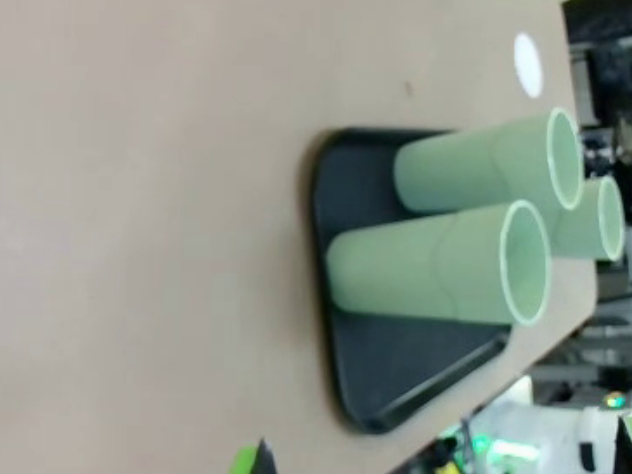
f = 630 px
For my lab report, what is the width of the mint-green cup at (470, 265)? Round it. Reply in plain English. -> Width-wise, the mint-green cup at (470, 265) comes in at 7 cm.
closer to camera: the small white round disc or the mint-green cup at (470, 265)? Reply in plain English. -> In this photo, of the small white round disc and the mint-green cup at (470, 265), the one closer to the camera is the mint-green cup.
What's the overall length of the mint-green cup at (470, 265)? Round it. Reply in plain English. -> The actual length of the mint-green cup at (470, 265) is close to 18 cm.
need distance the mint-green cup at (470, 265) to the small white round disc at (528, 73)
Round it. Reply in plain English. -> Between the mint-green cup at (470, 265) and the small white round disc at (528, 73), the distance is 63 cm.
